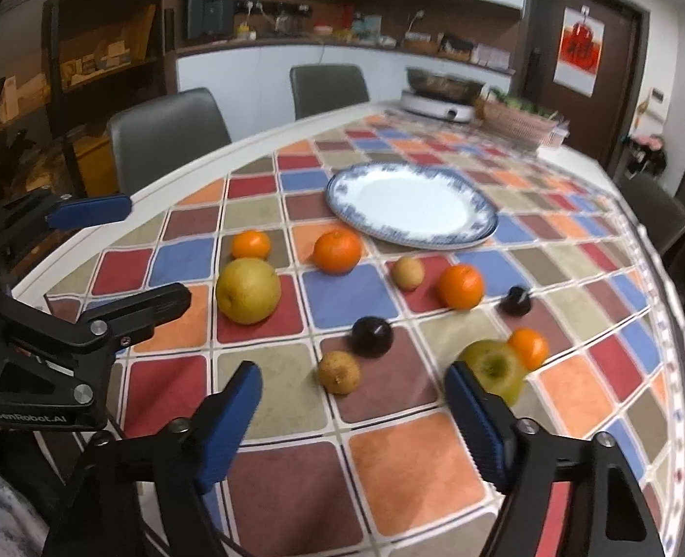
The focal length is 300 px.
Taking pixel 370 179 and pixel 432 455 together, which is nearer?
pixel 432 455

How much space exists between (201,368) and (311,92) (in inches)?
38.04

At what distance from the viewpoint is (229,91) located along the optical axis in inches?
36.88

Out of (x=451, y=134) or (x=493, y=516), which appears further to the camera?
(x=451, y=134)

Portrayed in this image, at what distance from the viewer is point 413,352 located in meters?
0.209

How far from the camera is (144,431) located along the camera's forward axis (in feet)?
0.490

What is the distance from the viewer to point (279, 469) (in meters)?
0.145

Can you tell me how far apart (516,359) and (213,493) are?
0.642 feet

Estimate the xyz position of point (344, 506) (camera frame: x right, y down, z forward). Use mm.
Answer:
(0, 124, 131)

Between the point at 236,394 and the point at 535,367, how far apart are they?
0.200 meters

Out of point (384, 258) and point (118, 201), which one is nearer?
point (118, 201)

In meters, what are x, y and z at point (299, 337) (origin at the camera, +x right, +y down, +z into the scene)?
(-0.032, 0.043, 0.216)

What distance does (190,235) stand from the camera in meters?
0.305

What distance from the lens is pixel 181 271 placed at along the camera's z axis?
10.30 inches

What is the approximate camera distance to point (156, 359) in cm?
19.1

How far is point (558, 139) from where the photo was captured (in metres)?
0.767

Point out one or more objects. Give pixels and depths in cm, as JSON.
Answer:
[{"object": "brown fruit", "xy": [339, 372], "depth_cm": 17.3}, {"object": "yellow pear", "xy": [247, 290], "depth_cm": 19.6}, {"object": "plum", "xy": [372, 335], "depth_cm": 19.5}, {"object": "green apple", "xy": [494, 368], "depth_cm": 15.4}, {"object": "empty blue-rimmed white plate", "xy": [412, 203], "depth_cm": 36.6}]

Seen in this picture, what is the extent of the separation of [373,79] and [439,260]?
1.918 metres
